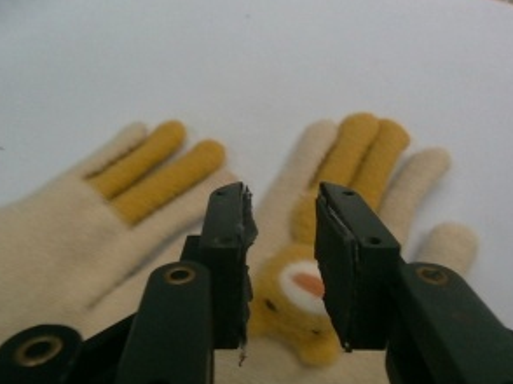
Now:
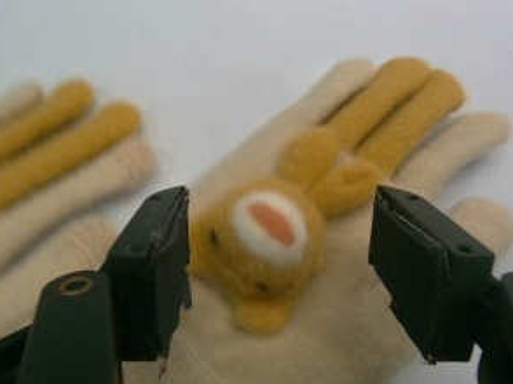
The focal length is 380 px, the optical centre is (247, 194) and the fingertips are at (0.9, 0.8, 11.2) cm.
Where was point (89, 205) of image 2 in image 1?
[197, 220]
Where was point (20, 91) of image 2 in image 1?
[131, 131]
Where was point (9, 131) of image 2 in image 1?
[129, 162]
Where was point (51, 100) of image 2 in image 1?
[156, 137]
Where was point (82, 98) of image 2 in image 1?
[179, 136]
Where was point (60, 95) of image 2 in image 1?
[162, 133]
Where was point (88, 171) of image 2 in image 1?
[192, 194]
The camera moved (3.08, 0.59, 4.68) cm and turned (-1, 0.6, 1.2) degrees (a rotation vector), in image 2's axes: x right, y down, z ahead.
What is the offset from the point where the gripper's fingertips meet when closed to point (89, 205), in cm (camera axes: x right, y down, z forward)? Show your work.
In image 1: (197, 220)
Lens distortion: small
Without the rotation = (197, 220) rotated by (1, -0.6, -1.2) degrees = (193, 214)
Disparity in x = 193 - 89 = 104 px
Pixels from centre = 193 - 247 = -54 px
Depth = (focal length * move right - pixels from centre * move ahead) / disparity = (380 * 3.08 - (-54) * 4.68) / 104 = (1170.4 - (-252.72)) / 104 = 1423.12 / 104 = 13.7 cm
Right of the camera = (x - centre x) * depth / focal length = (89 - 247) * 13.7 / 380 = -5.7 cm
Down from the camera = (y - centre y) * depth / focal length = (205 - 194) * 13.7 / 380 = 0.4 cm
Offset = (right, down, depth) - fingertips = (-5.7, 0.4, 13.7) - (0.9, 0.8, 11.2) = (-6.6, -0.4, 2.5) cm
Between the fingers? no
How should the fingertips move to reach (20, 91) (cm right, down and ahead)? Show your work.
In image 1: (131, 131)
Lens distortion: small
Without the rotation = (131, 131) rotated by (1, -0.6, -1.2) degrees = (125, 126)
Disparity in x = 125 - 20 = 105 px
Pixels from centre = 125 - 247 = -122 px
Depth = (focal length * move right - pixels from centre * move ahead) / disparity = (380 * 3.08 - (-122) * 4.68) / 105 = (1170.4 - (-570.96)) / 105 = 1741.36 / 105 = 16.6 cm
Right of the camera: about -10.1 cm
Down from the camera: about -4.6 cm
Offset = (right, down, depth) - fingertips = (-10.1, -4.6, 16.6) - (0.9, 0.8, 11.2) = (-11.0, -5.4, 5.4) cm
Between the fingers? no
